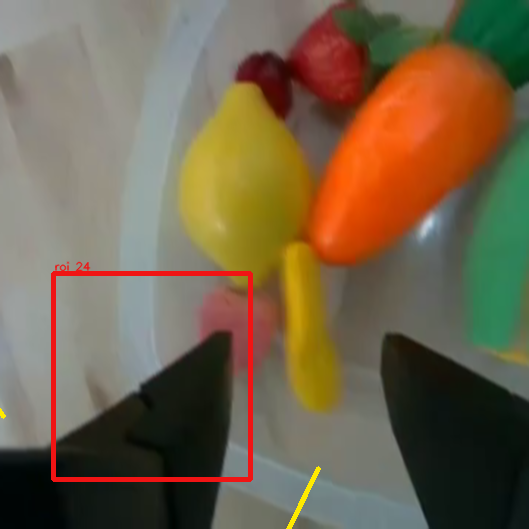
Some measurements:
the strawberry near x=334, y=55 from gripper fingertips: 130mm
